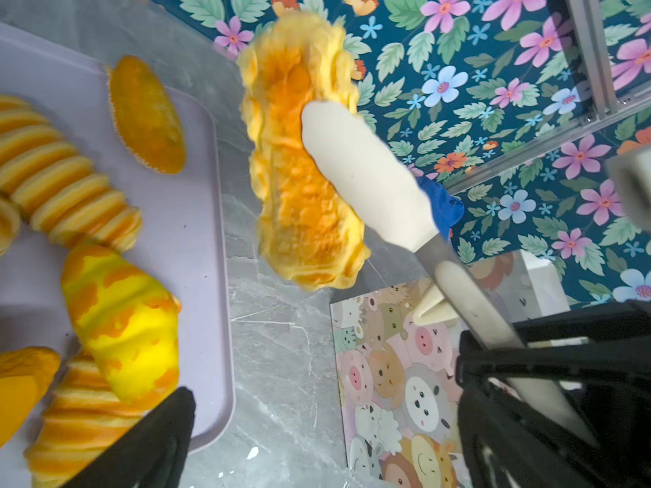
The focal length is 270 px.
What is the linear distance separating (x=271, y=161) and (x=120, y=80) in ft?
0.77

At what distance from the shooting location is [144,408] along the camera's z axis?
19.4 centimetres

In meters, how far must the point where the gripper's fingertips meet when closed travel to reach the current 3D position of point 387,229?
0.08

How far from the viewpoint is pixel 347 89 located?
14.7 centimetres

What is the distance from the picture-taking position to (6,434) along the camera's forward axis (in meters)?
0.17

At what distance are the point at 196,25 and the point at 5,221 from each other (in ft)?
1.25

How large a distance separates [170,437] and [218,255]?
269mm

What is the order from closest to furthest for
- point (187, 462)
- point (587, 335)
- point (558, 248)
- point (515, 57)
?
point (587, 335), point (187, 462), point (515, 57), point (558, 248)

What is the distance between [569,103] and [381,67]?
0.46m

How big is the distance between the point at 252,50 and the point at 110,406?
0.25m

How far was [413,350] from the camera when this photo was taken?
306mm

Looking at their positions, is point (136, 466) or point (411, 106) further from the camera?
point (411, 106)

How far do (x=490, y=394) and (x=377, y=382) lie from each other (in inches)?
9.36

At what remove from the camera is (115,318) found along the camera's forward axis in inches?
7.48

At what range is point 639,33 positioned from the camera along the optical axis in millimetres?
480

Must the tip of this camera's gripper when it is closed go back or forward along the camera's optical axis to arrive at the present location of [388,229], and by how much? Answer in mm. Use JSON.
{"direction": "forward", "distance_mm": 41}

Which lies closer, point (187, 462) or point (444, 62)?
point (187, 462)

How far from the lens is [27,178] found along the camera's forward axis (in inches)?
8.42

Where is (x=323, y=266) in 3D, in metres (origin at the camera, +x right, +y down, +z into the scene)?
(-0.001, 0.012, 0.151)

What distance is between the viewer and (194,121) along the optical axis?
36.0 centimetres

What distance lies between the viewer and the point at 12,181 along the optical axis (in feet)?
0.69

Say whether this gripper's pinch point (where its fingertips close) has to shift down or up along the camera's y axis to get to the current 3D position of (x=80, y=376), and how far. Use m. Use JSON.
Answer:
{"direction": "down", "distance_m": 0.041}

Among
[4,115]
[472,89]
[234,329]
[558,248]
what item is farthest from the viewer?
[558,248]

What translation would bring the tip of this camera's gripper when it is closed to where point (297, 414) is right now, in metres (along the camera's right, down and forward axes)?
(-0.036, 0.150, 0.249)

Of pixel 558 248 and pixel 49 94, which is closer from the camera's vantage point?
pixel 49 94

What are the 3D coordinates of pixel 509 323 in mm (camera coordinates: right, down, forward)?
(90, 37, 131)

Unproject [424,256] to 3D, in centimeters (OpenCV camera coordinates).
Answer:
(5.1, 0.6, 13.9)
